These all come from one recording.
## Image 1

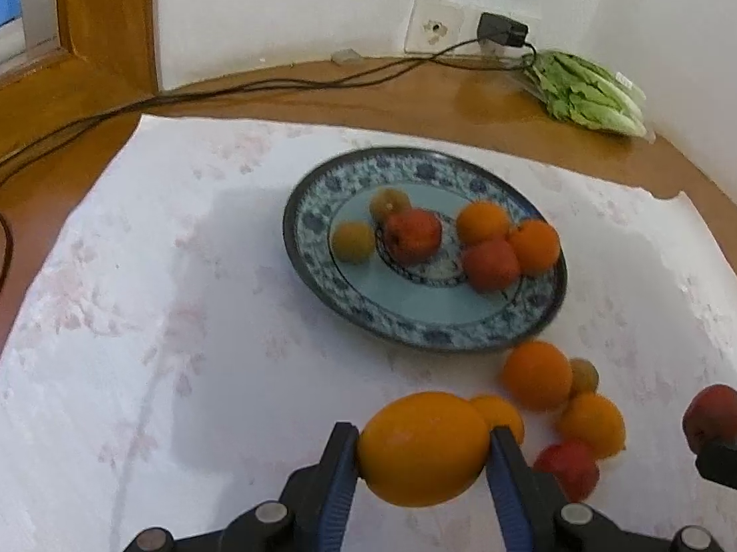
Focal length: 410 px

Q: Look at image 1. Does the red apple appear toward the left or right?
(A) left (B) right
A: (B) right
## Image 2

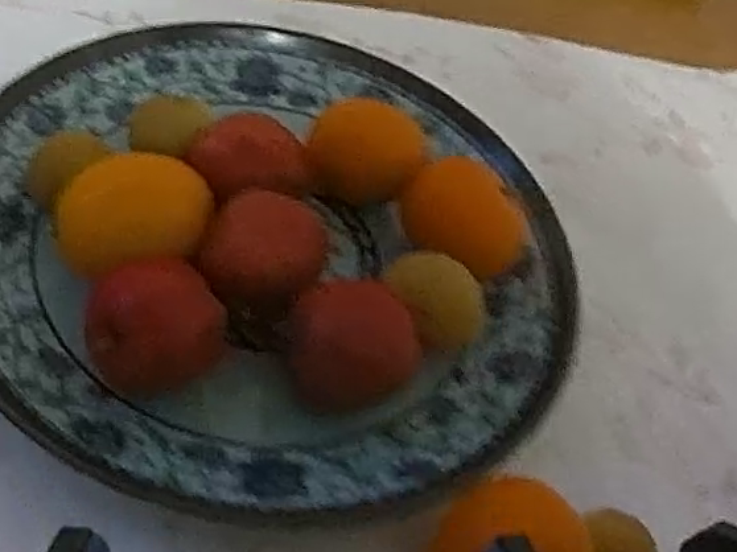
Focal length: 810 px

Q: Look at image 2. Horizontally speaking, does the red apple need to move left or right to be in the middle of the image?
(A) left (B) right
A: (B) right
